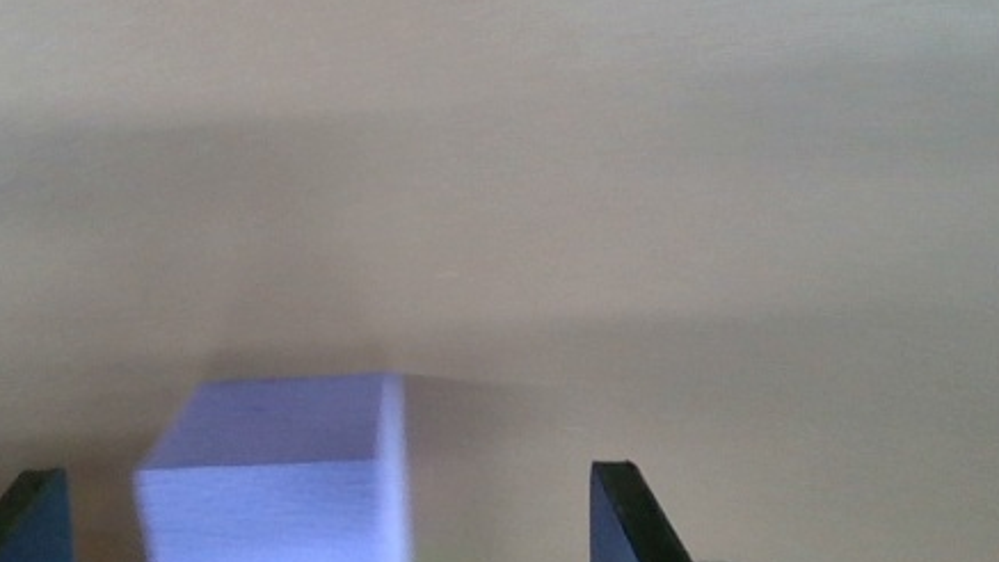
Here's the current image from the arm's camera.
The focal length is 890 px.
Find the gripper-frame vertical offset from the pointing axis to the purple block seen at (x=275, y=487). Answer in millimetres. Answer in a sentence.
For the arm to point straight at the purple block seen at (x=275, y=487), its up/down shift in the gripper frame is 22 millimetres down.
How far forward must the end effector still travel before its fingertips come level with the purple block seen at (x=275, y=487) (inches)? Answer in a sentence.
The axial distance from the jaws to the purple block seen at (x=275, y=487) is 1.6 inches.
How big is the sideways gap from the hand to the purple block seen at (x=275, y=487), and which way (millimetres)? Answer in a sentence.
Compared with the fingertips, the purple block seen at (x=275, y=487) sits off to the side by 16 millimetres to the left.
